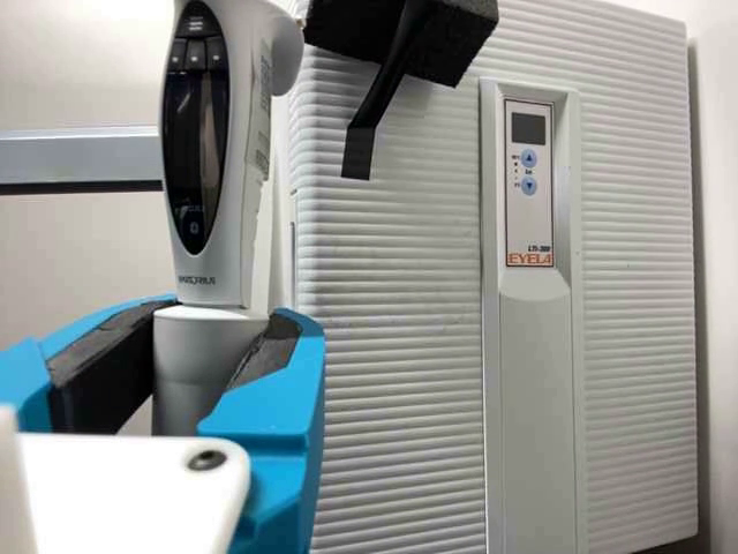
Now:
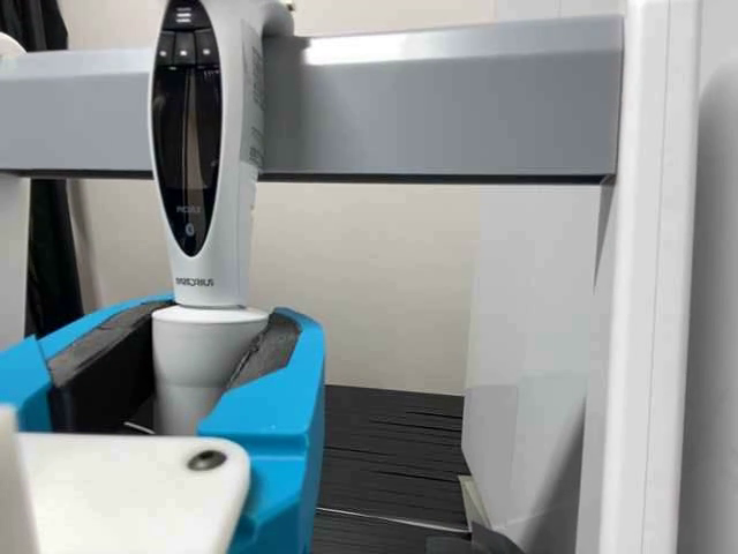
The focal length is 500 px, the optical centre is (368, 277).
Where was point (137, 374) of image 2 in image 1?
on the gripper
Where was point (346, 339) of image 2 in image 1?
hidden
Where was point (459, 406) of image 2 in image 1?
hidden
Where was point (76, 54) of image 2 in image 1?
out of view
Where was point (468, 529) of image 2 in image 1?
hidden
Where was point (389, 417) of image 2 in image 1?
hidden
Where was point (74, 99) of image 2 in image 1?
out of view
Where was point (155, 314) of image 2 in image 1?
on the gripper
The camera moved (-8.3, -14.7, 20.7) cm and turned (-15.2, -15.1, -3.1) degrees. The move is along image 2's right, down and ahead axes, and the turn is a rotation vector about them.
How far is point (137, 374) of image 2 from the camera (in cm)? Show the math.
Same point in image 1: it moves with the camera, so can't triangulate
Depth ≈ 11.3 cm
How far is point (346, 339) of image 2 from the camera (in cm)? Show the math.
Same point in image 1: hidden, so can't triangulate
Depth ≈ 90.4 cm
